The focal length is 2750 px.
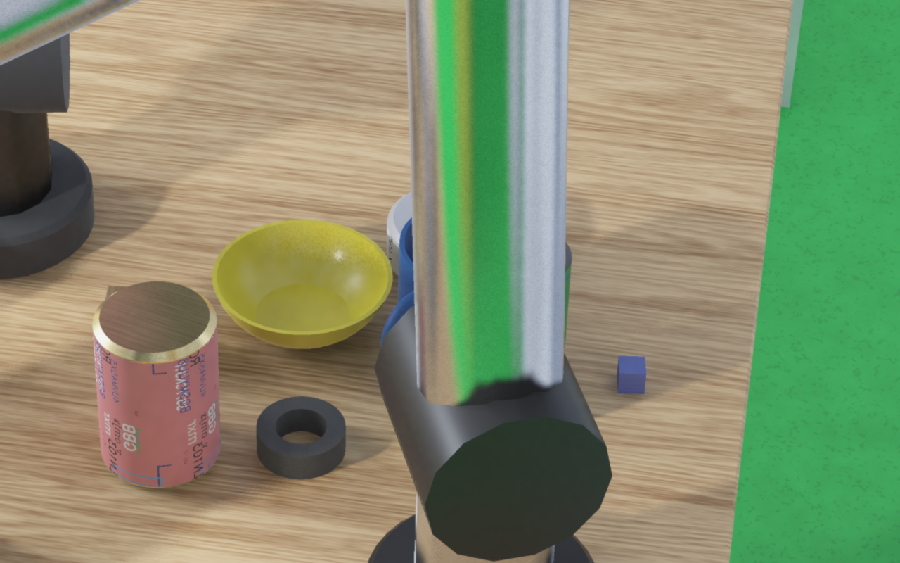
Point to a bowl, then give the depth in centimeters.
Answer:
(301,282), 183.7 centimeters

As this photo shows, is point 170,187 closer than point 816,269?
Yes

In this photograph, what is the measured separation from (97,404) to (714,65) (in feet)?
1.882

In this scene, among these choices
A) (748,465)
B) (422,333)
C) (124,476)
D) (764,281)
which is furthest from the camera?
(764,281)

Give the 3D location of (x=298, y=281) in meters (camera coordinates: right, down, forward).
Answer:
(-0.101, 0.000, 1.837)

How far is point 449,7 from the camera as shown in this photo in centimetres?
129.1

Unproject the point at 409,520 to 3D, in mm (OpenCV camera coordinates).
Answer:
(-24, 141, 1623)

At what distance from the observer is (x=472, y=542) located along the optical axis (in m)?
1.485

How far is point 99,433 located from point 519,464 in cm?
37.0

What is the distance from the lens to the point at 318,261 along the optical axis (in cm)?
183.9

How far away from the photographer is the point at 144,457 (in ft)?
5.467

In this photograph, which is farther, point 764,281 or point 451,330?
point 764,281

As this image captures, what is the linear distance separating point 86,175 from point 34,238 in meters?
0.071

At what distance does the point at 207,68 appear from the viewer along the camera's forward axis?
2031mm

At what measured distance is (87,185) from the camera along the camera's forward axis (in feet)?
6.113

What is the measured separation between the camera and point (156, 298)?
5.433 feet

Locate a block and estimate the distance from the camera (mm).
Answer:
(631,374), 1758 mm

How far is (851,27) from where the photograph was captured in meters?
3.502

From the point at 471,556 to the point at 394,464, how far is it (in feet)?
0.743
